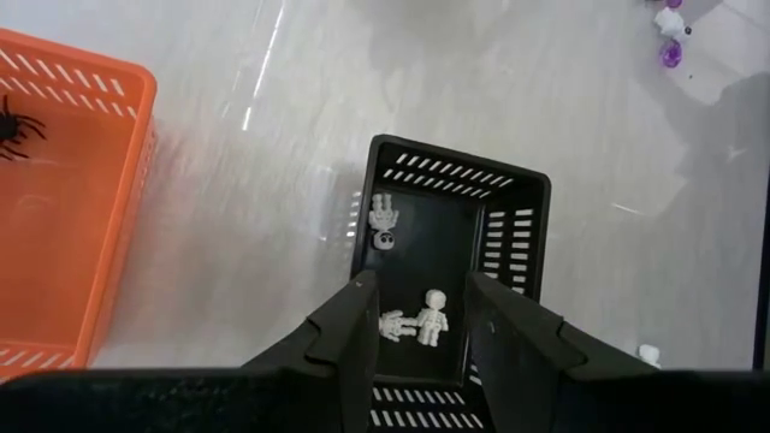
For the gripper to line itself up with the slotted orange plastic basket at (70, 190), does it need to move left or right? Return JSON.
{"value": "left"}
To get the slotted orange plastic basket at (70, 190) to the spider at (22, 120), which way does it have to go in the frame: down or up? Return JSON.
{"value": "up"}
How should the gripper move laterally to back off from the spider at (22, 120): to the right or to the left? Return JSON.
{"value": "right"}
